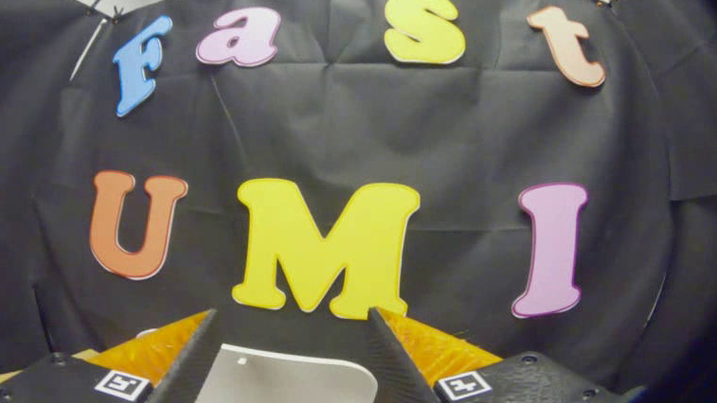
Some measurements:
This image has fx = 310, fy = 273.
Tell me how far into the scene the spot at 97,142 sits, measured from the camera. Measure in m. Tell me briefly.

Close to 0.591 m.

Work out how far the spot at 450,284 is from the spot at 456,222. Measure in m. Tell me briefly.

I get 0.125 m.

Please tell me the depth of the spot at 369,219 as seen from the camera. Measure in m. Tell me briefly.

0.539 m or so.

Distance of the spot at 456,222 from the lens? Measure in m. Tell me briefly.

Somewhere near 0.528 m.

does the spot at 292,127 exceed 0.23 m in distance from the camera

Yes

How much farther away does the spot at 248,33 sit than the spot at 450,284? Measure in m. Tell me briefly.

The gap is 0.101 m.

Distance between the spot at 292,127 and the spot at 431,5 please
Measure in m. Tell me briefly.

0.492 m

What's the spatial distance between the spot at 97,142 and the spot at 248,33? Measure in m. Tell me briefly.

~0.555 m

